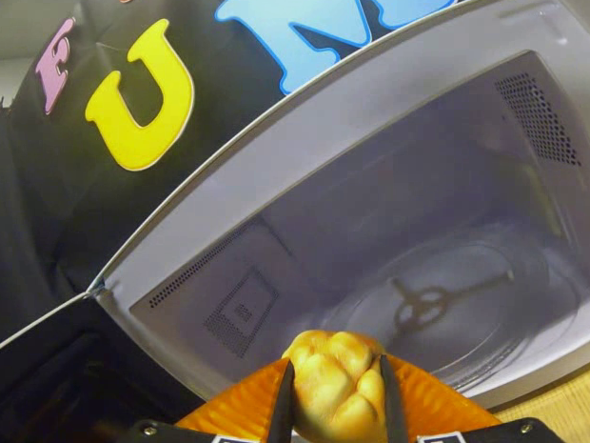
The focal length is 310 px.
<question>Which is further into the scene, the spot at (512, 225) or the spot at (226, 399)?
[1] the spot at (512, 225)
[2] the spot at (226, 399)</question>
<answer>[1]</answer>
<question>What's the depth of the spot at (186, 59) in this frame?
[1] 47.0cm
[2] 27.1cm
[3] 15.7cm
[4] 81.5cm</question>
<answer>[1]</answer>
<question>How far away from the viewer does the spot at (147, 140) sit?
[1] 30.8cm
[2] 53.9cm
[3] 17.6cm</question>
<answer>[2]</answer>
<question>Note to self: check how much farther the spot at (217, 117) is from the camera than the spot at (252, 139).
[1] 11.6cm
[2] 37.4cm
[3] 20.9cm</question>
<answer>[2]</answer>
